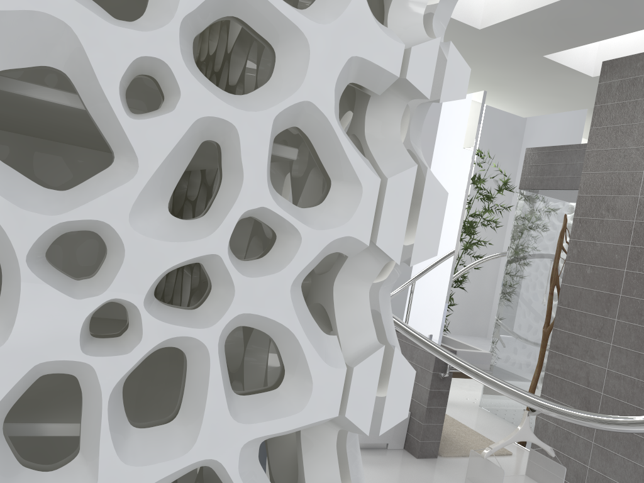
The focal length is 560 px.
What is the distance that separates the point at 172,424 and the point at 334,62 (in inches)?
22.5

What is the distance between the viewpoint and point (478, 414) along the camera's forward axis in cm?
577

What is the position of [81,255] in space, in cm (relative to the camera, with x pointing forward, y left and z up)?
(155, 67, -4)

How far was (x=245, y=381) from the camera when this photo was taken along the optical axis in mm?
1288

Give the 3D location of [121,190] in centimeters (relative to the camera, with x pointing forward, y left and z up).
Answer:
(70, 25, 6)

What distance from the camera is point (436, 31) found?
0.97 metres

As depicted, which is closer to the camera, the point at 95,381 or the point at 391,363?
the point at 95,381

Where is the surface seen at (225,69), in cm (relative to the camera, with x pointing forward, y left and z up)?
(193, 33, 59)

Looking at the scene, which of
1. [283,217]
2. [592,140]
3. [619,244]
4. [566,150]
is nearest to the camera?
[283,217]

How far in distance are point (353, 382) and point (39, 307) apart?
459 mm

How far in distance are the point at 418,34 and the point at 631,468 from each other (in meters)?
2.73

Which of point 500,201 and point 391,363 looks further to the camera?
point 500,201

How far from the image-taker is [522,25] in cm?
533

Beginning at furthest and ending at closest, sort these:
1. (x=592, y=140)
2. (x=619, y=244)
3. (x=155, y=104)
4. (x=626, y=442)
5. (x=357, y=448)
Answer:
1. (x=592, y=140)
2. (x=619, y=244)
3. (x=626, y=442)
4. (x=155, y=104)
5. (x=357, y=448)

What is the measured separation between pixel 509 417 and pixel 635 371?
3.06m

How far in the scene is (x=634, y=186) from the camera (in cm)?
299

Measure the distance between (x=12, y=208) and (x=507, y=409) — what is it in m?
5.80

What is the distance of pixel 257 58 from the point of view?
5.19 ft

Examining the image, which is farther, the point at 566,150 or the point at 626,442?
the point at 566,150

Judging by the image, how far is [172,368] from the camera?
1.22m

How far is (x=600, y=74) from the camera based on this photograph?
10.8 feet

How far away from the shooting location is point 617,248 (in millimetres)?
3021

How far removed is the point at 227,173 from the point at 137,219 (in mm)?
144
